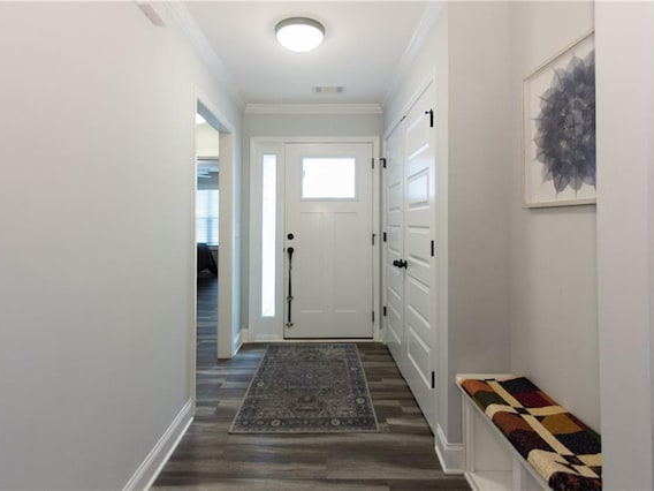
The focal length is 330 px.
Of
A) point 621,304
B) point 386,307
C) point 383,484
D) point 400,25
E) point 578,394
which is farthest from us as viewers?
point 386,307

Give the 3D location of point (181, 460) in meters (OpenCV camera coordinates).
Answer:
(-0.76, 1.12, 1.75)

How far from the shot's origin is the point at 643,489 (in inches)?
27.8

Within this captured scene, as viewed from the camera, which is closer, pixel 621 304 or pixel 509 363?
pixel 621 304

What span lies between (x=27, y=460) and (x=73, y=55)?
48.6 inches

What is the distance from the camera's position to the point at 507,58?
5.27ft

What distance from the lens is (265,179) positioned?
11.5 ft

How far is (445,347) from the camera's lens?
1.69 metres

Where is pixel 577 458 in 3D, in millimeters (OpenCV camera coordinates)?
(804, 681, 1034)

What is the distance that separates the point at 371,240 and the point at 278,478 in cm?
232

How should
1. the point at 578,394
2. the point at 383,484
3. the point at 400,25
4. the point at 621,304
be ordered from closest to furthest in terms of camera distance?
the point at 621,304 < the point at 578,394 < the point at 383,484 < the point at 400,25

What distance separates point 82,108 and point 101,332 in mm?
797

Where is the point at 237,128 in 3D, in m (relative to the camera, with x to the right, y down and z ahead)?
(-0.87, -1.14, 3.26)

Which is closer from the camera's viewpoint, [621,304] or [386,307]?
[621,304]

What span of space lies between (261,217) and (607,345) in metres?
3.08

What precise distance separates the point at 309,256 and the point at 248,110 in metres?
1.64

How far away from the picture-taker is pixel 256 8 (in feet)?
6.25

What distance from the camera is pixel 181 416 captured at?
1.96 metres

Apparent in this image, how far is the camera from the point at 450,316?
1.63 m

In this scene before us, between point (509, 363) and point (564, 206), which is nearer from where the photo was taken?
point (564, 206)

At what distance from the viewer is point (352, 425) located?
6.57 feet

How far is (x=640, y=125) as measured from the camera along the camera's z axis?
0.70 metres

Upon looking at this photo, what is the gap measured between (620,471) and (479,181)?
1217 millimetres
